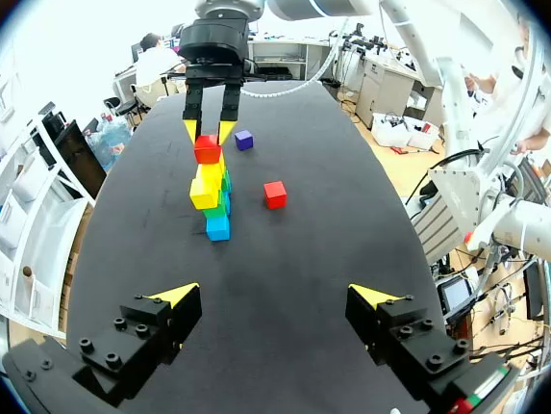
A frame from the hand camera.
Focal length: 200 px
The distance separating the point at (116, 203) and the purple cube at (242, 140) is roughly 0.32 m.
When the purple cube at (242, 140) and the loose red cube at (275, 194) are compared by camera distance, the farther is the purple cube.
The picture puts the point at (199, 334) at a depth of 0.22 m.
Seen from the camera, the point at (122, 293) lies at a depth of 0.24 m.
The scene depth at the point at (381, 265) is 0.28 m.
